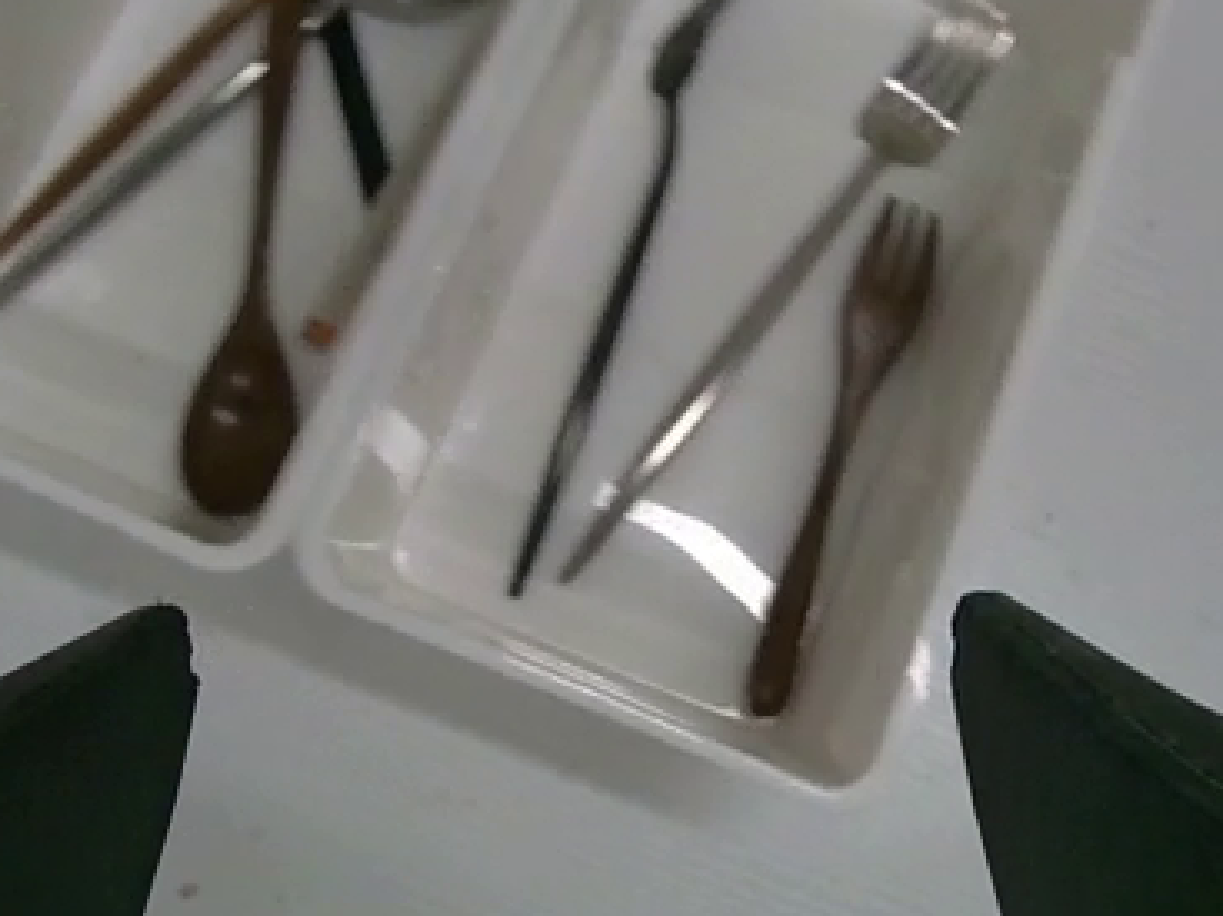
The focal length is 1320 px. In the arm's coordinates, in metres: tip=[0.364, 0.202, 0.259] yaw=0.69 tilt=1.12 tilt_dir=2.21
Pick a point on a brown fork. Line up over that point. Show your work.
Brown fork: at (894, 274)
Spot straight below the gripper: (521, 727)
Gap right in the picture ≈ 0.112 m
Gap up in the picture ≈ 0.133 m
Picture right, in the arm's axes = (cos(yaw), sin(yaw)) = (cos(0.69), sin(0.69)) = (0.771, 0.637)
Picture up, in the arm's axes = (-sin(yaw), cos(yaw)) = (-0.637, 0.771)
Move = gap right · picture right + gap up · picture up = 0.112 · (0.771, 0.637) + 0.133 · (-0.637, 0.771) = (0.002, 0.174) m
Goal = tip + move = (0.364, 0.202) + (0.002, 0.174) = (0.366, 0.376) m
Distance to move = √(0.002² + 0.174²) = 0.174 m
Lined up already (within 0.02 m)? 0.174 ≥ 0.02, so no
